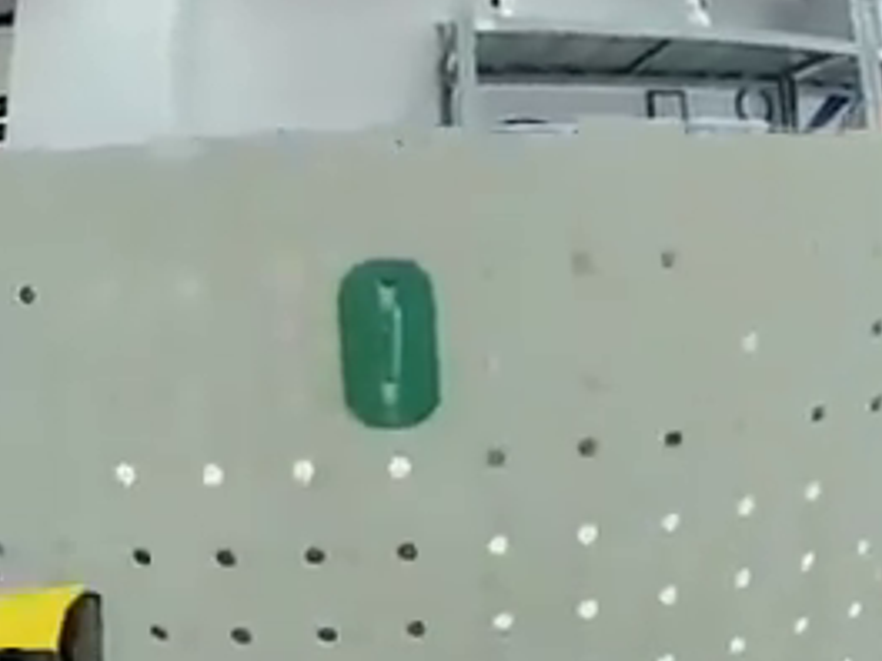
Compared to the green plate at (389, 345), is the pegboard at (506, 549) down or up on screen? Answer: down
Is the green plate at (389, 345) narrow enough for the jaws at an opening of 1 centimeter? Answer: no
